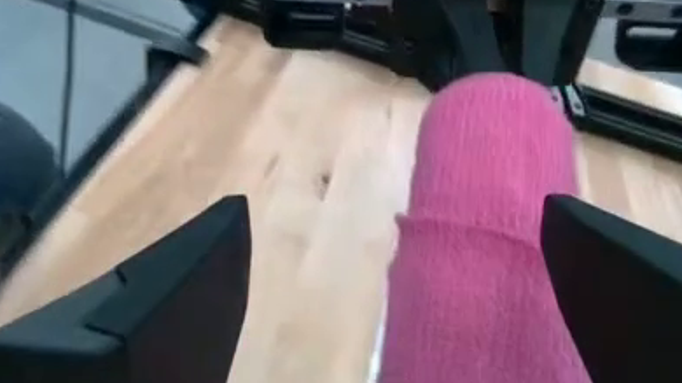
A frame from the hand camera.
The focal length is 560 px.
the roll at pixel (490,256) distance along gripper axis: 0.7 centimetres.
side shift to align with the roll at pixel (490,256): Right: 2.1 centimetres.
